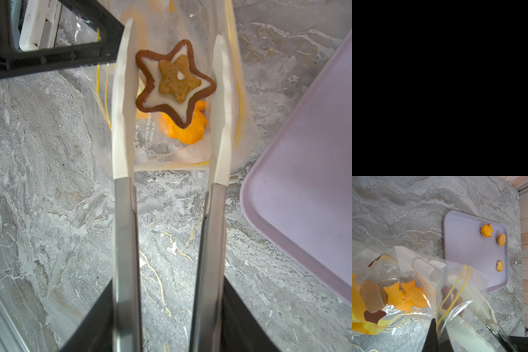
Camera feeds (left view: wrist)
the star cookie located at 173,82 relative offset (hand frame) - 0.4 centimetres to the left, 8.1 centimetres up, 6.0 centimetres forward
